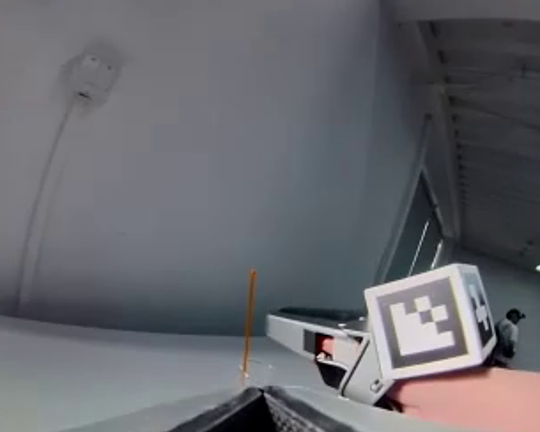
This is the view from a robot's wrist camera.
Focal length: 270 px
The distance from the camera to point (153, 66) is 22.0 inches.
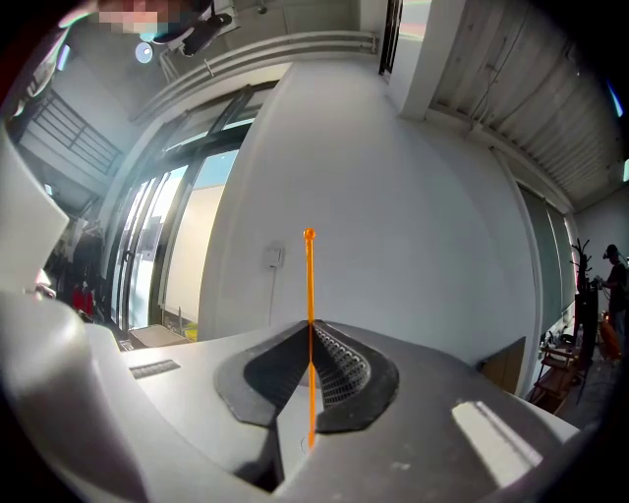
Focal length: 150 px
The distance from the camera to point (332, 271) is 24.3 inches.
